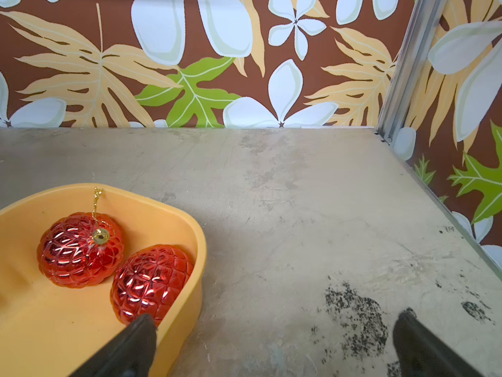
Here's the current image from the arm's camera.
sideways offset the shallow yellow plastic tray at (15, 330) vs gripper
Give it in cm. Left by 19.3 cm
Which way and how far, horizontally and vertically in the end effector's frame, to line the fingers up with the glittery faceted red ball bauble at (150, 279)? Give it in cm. Left by 8.3 cm; down by 3.5 cm
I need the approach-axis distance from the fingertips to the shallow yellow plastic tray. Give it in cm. Around 5.4 cm
